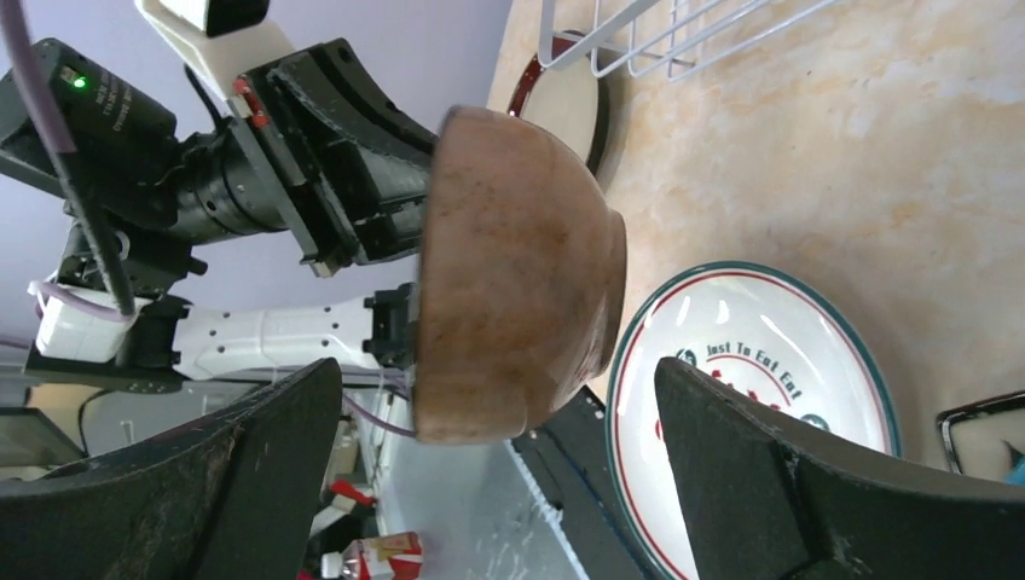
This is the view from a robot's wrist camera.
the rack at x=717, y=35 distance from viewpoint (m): 0.36
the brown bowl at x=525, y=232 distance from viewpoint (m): 0.15
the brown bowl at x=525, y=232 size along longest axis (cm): 10
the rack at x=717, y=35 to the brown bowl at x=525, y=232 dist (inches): 12
